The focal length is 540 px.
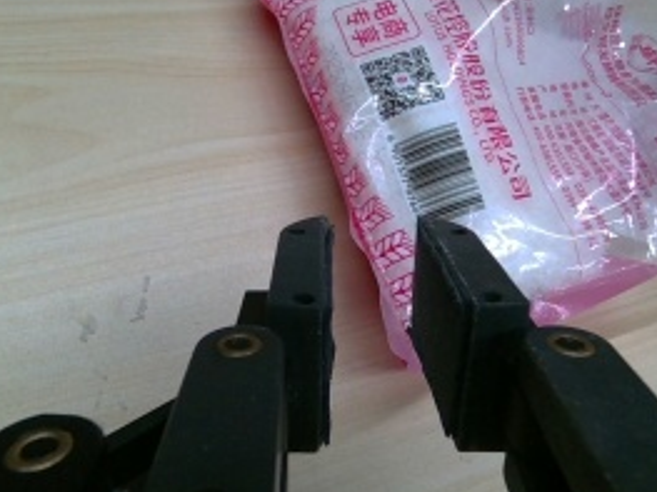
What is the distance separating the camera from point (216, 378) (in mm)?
69

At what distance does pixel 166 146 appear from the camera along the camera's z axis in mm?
178

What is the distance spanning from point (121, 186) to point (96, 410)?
0.07 metres

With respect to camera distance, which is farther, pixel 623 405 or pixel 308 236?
pixel 308 236

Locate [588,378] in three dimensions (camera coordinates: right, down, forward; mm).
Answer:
(33, 17, 68)

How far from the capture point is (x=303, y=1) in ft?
0.64

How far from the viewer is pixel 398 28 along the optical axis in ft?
0.60

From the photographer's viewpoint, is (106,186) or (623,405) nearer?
(623,405)

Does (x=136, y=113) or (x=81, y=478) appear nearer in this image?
(x=81, y=478)

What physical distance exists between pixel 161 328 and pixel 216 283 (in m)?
0.02

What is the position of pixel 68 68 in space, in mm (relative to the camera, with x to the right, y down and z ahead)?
(-87, -59, 184)

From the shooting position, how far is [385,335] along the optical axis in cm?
16.4

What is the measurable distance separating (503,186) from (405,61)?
51 millimetres

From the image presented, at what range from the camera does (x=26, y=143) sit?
16.8cm

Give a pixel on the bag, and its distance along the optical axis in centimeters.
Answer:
[585, 103], 19.0 centimeters

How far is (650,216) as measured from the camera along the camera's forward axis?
0.17 metres

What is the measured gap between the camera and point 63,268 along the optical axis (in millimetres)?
153

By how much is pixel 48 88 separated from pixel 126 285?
7.5 cm
